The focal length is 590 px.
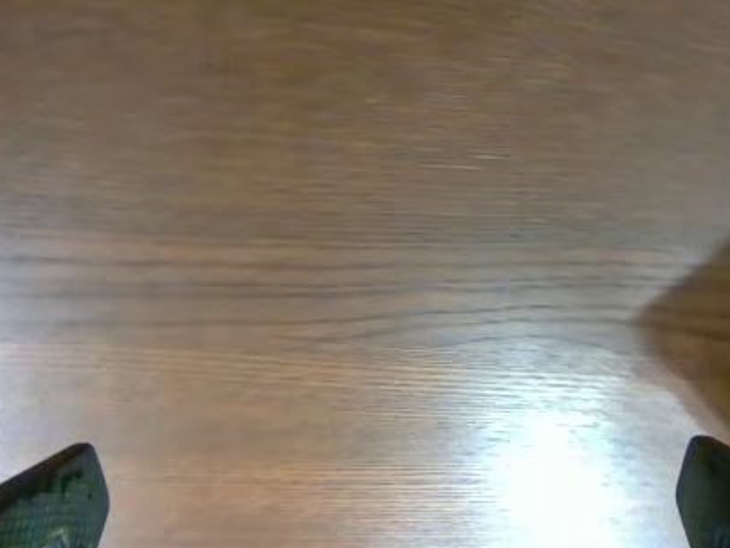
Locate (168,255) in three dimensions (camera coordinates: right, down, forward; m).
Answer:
(-0.059, -0.006, 0.180)

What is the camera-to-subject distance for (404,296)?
194 millimetres

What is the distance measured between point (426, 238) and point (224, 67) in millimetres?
78

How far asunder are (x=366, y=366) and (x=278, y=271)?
0.05 m

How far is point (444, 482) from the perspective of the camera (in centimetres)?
22.9

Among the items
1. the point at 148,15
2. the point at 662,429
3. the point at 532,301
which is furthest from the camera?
the point at 662,429

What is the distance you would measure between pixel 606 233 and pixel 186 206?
0.13 m

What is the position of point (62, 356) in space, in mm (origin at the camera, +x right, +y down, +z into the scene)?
(-96, 26, 191)

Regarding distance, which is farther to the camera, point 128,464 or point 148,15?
point 128,464

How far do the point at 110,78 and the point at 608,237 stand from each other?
0.16 m

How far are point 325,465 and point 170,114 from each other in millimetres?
134

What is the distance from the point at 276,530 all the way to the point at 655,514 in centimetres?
16.2

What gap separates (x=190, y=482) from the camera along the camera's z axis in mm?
217

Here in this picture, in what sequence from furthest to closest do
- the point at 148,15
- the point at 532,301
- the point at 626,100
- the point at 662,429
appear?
the point at 662,429 → the point at 532,301 → the point at 626,100 → the point at 148,15

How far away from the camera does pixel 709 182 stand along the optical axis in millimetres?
187

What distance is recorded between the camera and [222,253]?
0.596ft

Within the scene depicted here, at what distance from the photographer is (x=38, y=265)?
0.18 m

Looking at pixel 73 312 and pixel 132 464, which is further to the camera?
pixel 132 464

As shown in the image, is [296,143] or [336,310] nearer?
[296,143]

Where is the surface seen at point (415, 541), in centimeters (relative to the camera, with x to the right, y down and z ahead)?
(2.1, 11.0, 24.1)

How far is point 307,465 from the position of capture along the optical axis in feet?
0.72

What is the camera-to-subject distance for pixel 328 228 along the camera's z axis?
0.595 feet

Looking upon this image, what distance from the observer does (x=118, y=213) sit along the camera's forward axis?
17.4 centimetres
